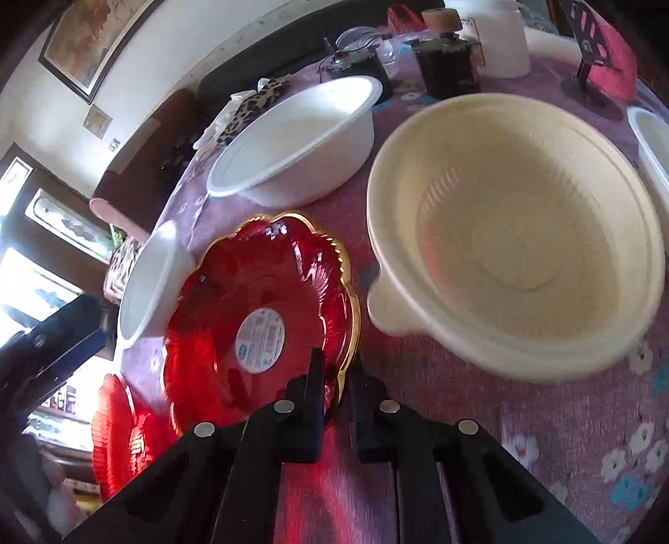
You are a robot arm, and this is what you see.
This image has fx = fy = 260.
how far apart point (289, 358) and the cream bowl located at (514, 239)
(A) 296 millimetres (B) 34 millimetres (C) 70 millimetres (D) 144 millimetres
D
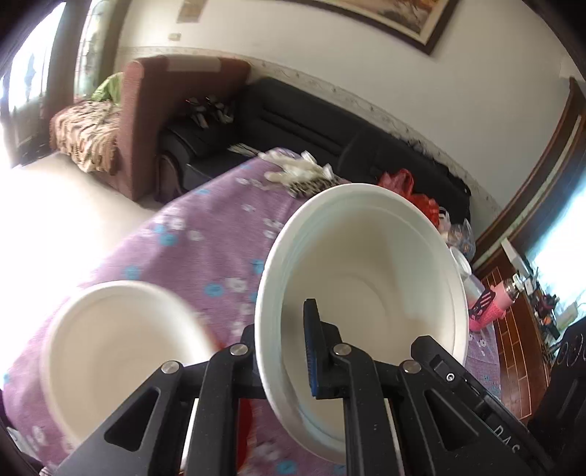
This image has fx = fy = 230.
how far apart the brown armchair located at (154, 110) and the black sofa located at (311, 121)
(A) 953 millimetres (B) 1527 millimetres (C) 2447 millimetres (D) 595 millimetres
A
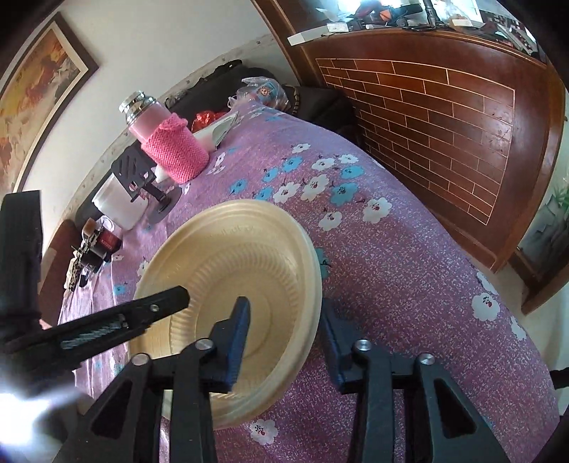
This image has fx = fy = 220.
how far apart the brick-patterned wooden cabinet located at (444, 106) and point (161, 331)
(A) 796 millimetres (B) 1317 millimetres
A
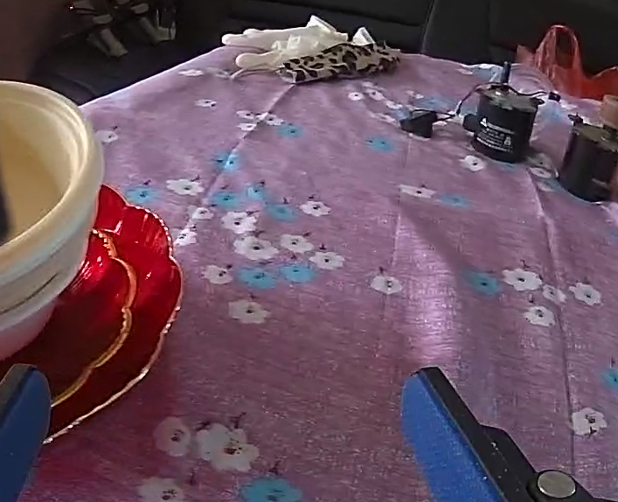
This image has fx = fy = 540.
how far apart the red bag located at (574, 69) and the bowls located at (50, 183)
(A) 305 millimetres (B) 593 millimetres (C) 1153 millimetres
C
